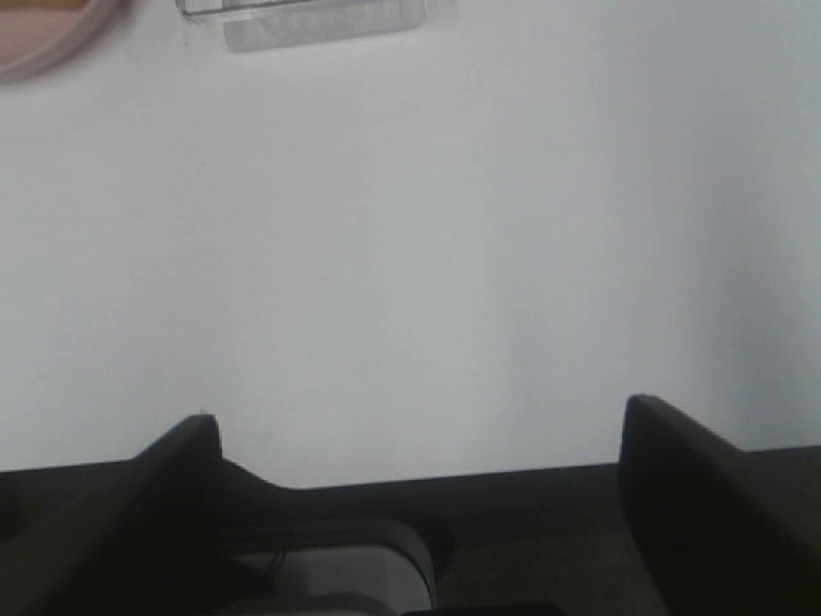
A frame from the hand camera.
> what correction lines the end effector up with the pink plate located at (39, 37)? horizontal and vertical
Report lengths in inches. Just the number. Use signs: + is right and up.
-8.7, +2.8
> If the gripper moves 23 inches in the direction it points, is it still short of the pink plate, or not? Return a boolean.
false
